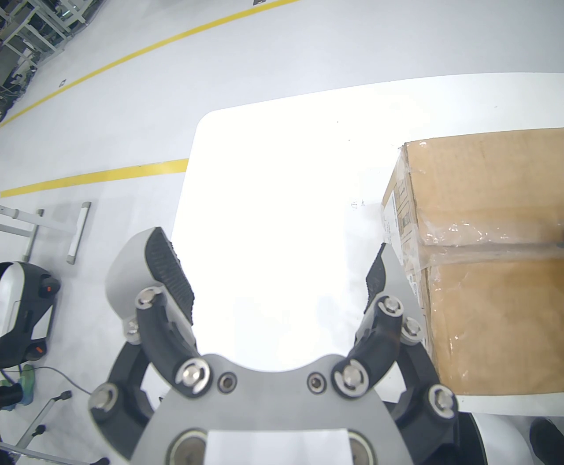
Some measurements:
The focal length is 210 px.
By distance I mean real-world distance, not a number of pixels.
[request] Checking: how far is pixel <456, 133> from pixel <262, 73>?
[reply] around 1.4 m
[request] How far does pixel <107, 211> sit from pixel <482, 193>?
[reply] around 1.9 m
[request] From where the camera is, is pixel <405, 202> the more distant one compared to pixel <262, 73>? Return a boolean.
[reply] false
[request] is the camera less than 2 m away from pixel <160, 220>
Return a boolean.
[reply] true
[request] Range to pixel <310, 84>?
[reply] around 1.2 m
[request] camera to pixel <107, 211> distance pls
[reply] around 1.5 m
